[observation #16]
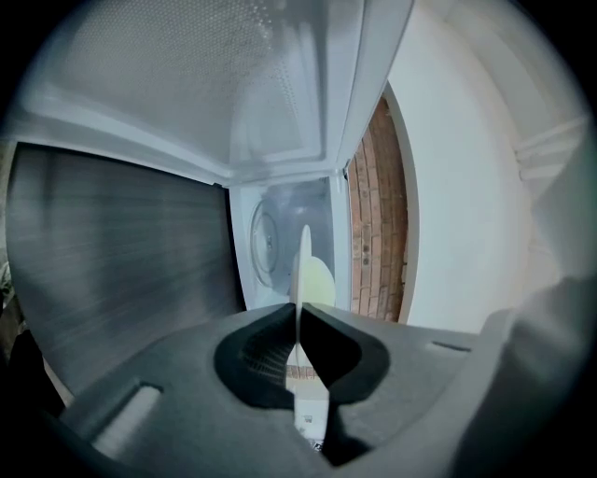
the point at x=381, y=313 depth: 29.8 inches
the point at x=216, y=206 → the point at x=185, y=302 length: 7.1 inches
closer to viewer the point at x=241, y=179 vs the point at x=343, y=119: The point at x=343, y=119
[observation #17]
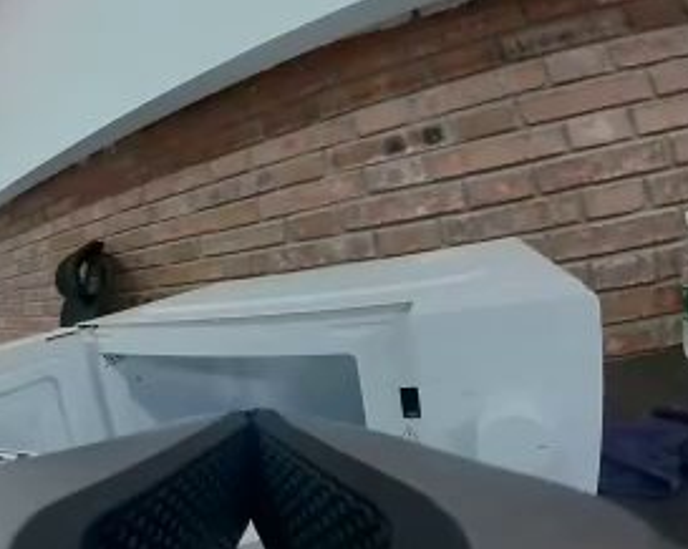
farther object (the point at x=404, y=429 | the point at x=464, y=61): The point at x=464, y=61
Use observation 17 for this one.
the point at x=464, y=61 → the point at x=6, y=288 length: 74.8 inches
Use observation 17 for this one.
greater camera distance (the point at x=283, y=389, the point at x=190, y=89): The point at x=190, y=89
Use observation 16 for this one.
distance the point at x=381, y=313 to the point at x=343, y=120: 39.7 inches
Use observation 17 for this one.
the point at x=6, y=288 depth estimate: 50.7 inches
